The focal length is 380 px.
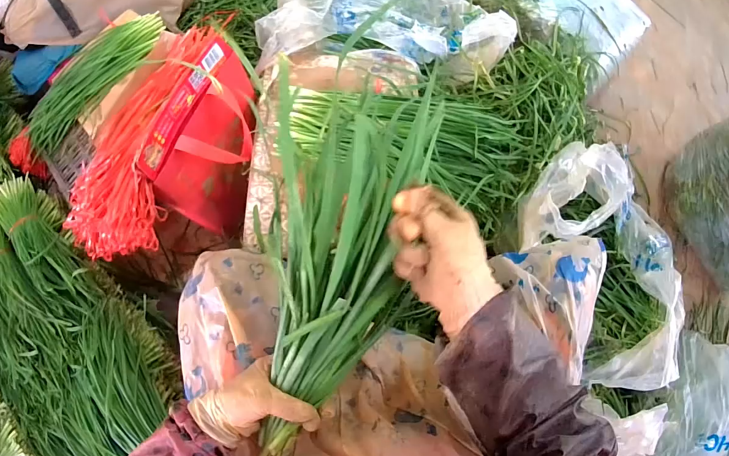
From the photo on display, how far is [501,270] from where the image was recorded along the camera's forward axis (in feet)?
1.82

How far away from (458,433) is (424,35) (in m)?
0.79

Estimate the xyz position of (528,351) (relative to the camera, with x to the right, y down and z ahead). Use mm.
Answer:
(148, 110, 301)

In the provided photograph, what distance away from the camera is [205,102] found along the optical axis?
0.58 meters

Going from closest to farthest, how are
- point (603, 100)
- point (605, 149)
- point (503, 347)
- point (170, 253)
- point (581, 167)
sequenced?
point (503, 347) → point (581, 167) → point (605, 149) → point (170, 253) → point (603, 100)

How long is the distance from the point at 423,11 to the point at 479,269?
822 millimetres

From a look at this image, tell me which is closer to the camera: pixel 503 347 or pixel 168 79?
pixel 503 347

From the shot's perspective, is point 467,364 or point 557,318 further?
point 557,318

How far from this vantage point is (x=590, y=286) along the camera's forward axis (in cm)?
46.8

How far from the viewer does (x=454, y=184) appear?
62.4cm

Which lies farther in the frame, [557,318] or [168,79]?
[168,79]

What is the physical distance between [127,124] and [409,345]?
22.57 inches

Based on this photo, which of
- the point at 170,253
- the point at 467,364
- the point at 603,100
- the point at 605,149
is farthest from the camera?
the point at 603,100

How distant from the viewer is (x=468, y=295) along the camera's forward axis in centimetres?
31.3

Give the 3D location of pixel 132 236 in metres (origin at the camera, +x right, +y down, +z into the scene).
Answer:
(-0.343, 0.015, 0.483)

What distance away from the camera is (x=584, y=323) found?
44.9 centimetres

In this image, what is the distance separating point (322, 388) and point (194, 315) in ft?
0.67

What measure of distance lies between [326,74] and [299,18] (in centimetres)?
14.7

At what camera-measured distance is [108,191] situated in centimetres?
47.5

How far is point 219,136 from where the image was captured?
672 mm

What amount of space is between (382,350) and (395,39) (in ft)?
2.05

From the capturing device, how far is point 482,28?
2.290ft

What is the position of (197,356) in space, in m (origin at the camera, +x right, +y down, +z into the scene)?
(-0.212, 0.169, 0.431)
